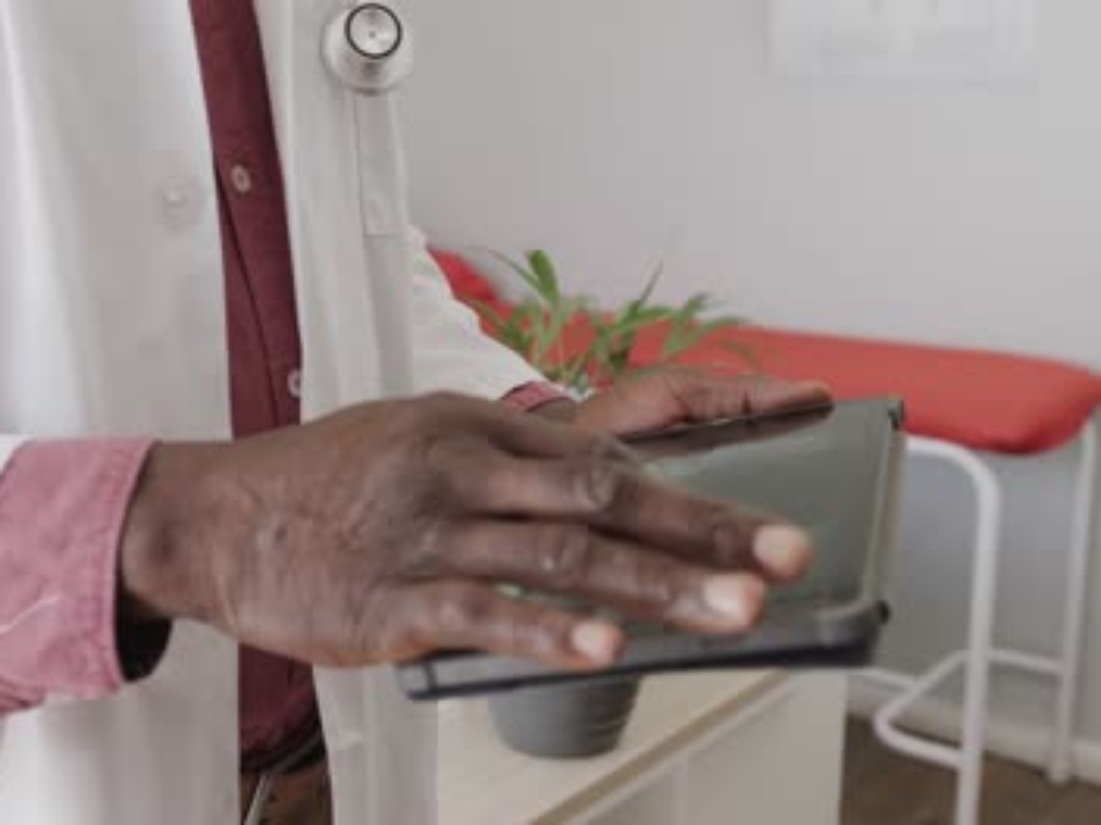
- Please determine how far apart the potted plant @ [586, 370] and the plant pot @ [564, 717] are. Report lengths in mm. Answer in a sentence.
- The distance of the potted plant @ [586, 370] from the plant pot @ [564, 717] is about 459 millimetres.
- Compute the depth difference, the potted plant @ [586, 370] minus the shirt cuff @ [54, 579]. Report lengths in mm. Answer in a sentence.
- The range offset of the potted plant @ [586, 370] beyond the shirt cuff @ [54, 579] is 930 millimetres.
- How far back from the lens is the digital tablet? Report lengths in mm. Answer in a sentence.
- The picture puts the digital tablet at a depth of 745 millimetres.
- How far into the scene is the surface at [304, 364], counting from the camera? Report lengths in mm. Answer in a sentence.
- The surface at [304, 364] appears at a camera distance of 920 millimetres.
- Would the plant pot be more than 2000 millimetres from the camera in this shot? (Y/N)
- N
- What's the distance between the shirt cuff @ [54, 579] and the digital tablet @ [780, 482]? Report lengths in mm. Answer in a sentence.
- From the shirt cuff @ [54, 579] to the digital tablet @ [780, 482] it is 218 millimetres.
